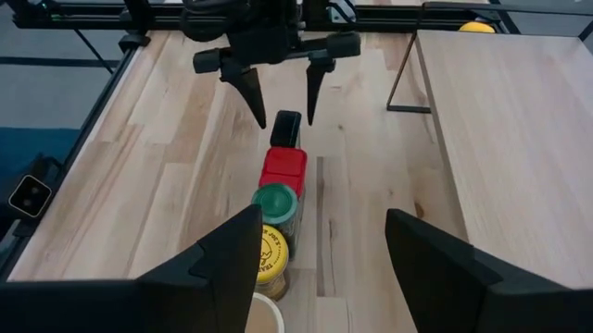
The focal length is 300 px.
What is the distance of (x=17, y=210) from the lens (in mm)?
358

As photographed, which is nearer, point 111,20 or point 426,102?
point 426,102

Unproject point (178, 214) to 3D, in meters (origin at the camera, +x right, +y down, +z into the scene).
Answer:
(-0.159, 0.060, 0.397)

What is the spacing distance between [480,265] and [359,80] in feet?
1.696

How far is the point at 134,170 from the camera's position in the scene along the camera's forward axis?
17.16 inches

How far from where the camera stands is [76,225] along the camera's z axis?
388mm

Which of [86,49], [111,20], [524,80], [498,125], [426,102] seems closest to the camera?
[498,125]

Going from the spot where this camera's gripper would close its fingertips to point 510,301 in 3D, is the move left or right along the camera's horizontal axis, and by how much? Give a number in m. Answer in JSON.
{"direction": "right", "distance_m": 0.027}

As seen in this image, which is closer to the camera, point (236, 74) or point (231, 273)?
point (231, 273)

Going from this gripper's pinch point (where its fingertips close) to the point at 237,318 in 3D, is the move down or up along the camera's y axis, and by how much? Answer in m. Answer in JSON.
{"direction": "down", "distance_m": 0.021}

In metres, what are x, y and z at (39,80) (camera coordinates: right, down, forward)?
(-1.478, -0.504, 1.694)

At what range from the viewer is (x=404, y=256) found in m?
0.091

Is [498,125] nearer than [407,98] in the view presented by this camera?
Yes

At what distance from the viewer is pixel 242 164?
1.447 ft

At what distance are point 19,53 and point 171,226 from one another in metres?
2.269

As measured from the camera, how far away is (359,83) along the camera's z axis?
21.20 inches

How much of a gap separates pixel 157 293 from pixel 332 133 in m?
0.446

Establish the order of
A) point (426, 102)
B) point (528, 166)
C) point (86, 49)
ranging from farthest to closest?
point (86, 49) > point (426, 102) > point (528, 166)

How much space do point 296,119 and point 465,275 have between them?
0.327 metres

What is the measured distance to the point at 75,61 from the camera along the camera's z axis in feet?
5.864

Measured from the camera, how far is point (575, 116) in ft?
0.957

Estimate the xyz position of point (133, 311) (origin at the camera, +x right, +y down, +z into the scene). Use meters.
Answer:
(-0.020, 0.017, 0.035)

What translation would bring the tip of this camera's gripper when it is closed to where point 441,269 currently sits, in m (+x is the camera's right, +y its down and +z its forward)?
(0.024, 0.006, -0.037)

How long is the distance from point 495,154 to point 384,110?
252mm

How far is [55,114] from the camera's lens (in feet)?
5.078

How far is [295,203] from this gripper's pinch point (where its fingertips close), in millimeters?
177

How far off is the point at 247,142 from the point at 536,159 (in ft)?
1.160
